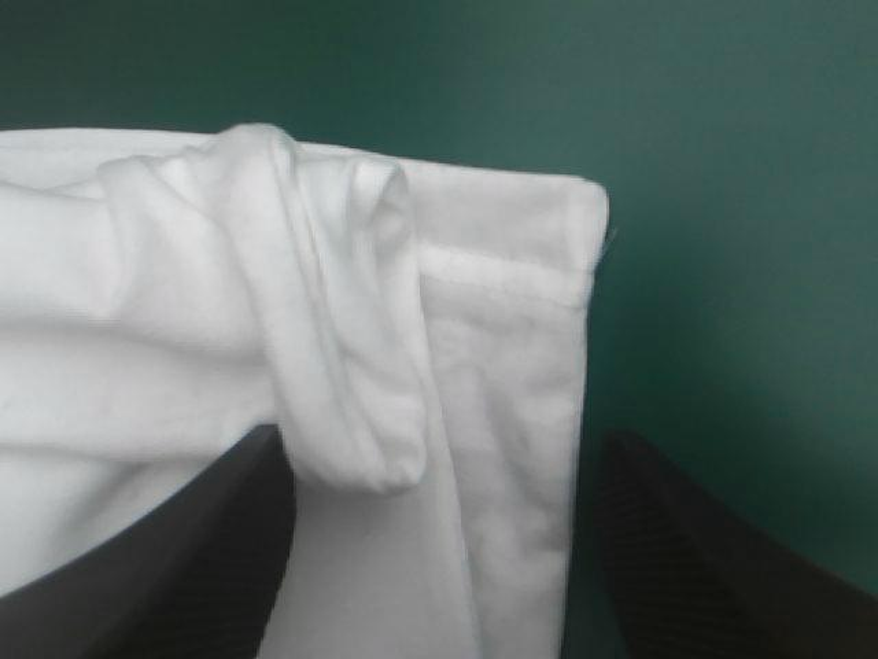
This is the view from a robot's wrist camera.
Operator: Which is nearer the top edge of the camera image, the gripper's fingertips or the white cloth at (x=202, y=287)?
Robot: the white cloth at (x=202, y=287)
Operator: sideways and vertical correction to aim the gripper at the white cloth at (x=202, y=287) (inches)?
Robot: 1.7 left, 1.3 up
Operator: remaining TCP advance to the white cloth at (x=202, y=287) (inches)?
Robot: 0.5
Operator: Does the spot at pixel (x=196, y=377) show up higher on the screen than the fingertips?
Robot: yes
